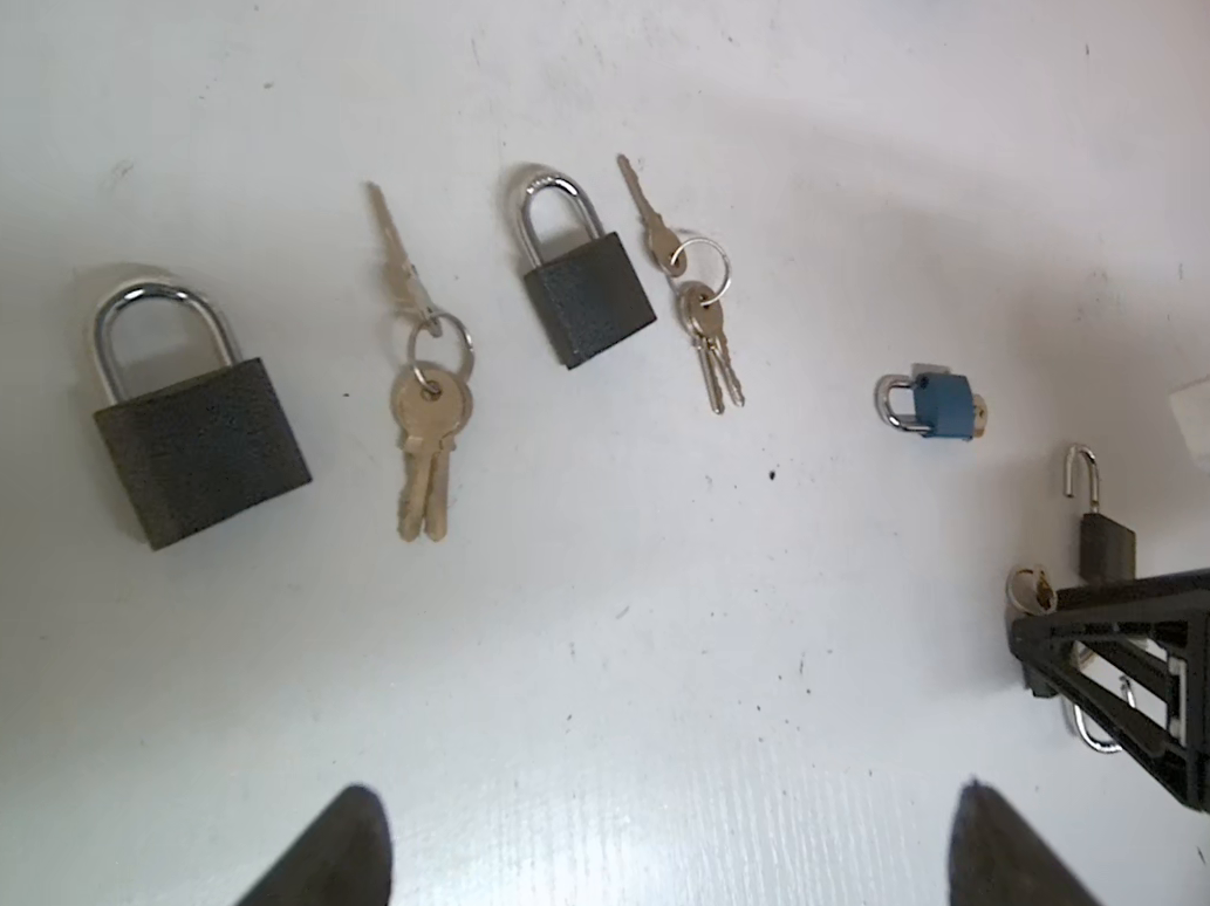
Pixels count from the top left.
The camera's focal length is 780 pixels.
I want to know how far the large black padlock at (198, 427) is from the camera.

Around 16.1 centimetres.

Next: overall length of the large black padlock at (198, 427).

Looks like 5.3 centimetres.

